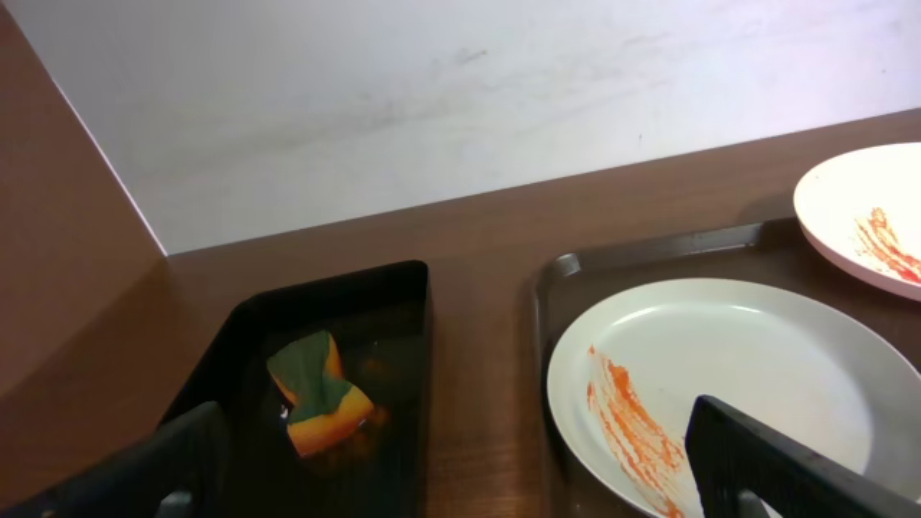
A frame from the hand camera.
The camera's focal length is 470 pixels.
The gap between the jaw tips and the sponge located at (320, 396) is about 24.7 cm.
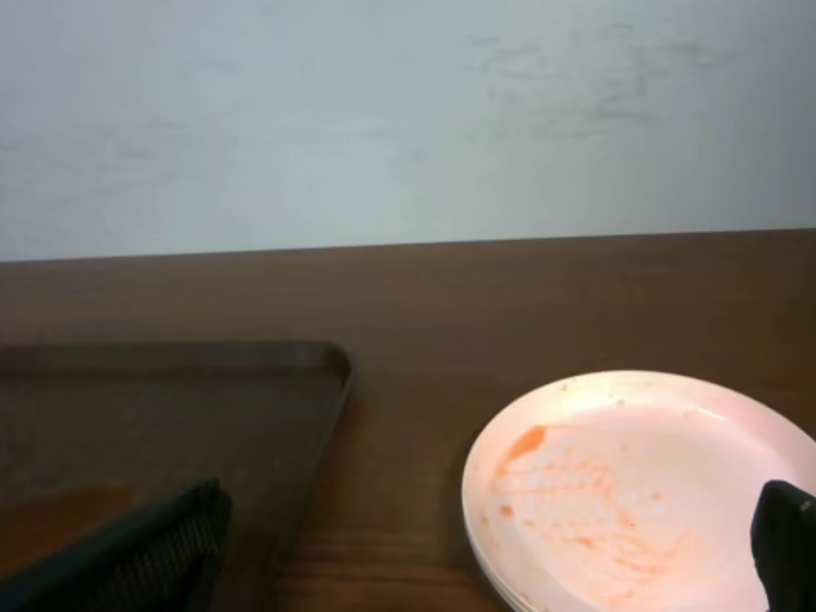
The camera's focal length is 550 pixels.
The gap between the jaw tips and the plates located at (493, 578) is about 17.5 cm.
